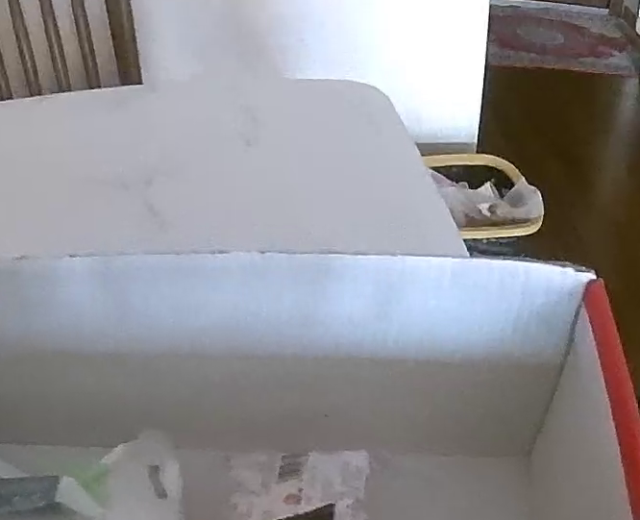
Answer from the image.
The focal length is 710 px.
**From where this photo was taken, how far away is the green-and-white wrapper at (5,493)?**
Looks like 22.2 cm.

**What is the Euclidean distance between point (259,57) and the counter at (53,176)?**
Straight line: 82.3 cm.

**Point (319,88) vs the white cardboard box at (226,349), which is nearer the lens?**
The white cardboard box at (226,349) is closest.

